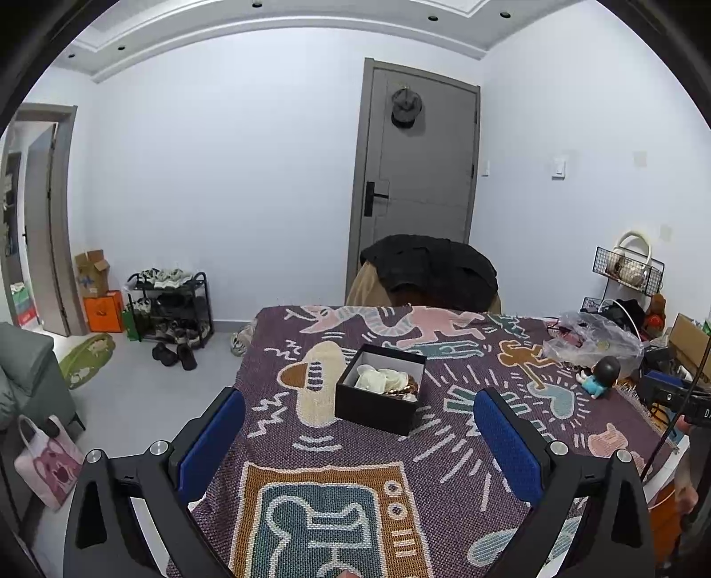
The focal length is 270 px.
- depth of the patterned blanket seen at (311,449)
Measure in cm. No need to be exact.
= 30
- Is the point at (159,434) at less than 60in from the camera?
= yes
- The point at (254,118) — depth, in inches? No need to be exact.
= 54
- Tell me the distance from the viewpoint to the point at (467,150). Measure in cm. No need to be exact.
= 162
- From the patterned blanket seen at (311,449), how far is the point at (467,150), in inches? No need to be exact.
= 81
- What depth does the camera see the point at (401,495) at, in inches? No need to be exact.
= 10
